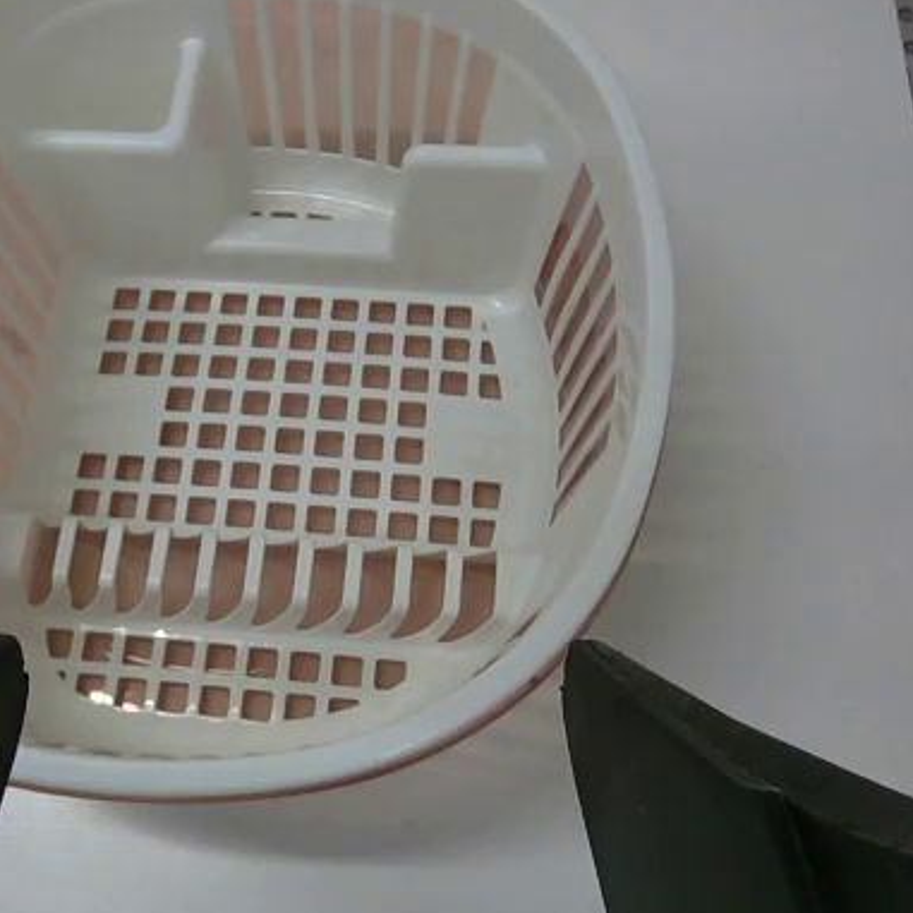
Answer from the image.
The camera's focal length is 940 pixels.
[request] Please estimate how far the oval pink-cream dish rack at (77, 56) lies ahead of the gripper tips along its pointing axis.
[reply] 41.9cm
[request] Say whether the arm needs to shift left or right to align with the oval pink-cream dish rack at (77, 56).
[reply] Left
